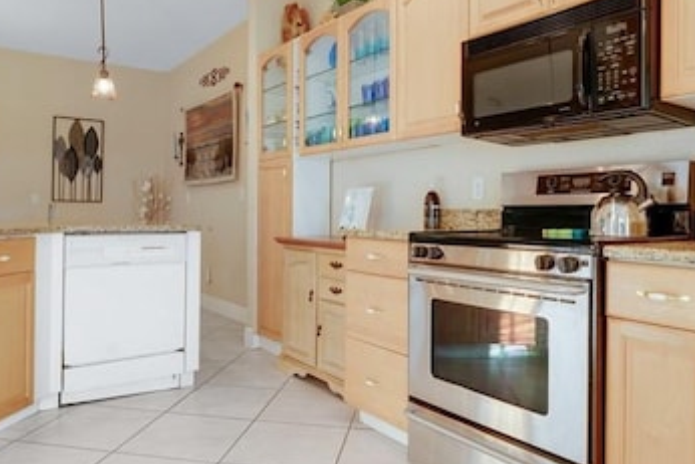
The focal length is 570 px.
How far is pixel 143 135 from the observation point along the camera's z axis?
269 inches

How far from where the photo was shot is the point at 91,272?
2.96m

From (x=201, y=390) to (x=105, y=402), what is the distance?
19.8 inches

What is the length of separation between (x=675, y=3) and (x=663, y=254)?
0.83 meters

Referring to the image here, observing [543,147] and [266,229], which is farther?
[266,229]

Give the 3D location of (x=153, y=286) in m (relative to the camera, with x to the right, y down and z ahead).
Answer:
(-1.08, 0.30, 3.15)

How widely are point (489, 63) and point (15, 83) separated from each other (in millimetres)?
5677

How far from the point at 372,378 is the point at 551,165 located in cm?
124

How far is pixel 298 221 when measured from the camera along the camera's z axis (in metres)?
3.91

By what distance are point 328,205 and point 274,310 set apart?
2.75 ft

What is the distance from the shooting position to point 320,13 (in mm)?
4152

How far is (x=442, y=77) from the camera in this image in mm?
2652

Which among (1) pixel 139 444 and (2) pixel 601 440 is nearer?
(2) pixel 601 440

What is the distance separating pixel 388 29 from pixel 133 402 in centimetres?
240

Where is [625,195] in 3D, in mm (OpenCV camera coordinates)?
(1007, -135, 2091)

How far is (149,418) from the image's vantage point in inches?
109

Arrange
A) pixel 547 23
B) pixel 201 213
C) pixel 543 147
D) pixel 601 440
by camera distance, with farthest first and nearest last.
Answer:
pixel 201 213 > pixel 543 147 > pixel 547 23 > pixel 601 440

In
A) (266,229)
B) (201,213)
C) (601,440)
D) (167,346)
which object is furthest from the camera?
(201,213)

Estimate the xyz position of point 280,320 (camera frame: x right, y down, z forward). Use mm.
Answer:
(-473, 609, 3975)

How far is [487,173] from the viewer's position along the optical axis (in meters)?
2.85

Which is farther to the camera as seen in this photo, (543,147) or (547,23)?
(543,147)

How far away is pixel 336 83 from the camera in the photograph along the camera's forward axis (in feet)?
11.2

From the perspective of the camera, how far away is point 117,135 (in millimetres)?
6653
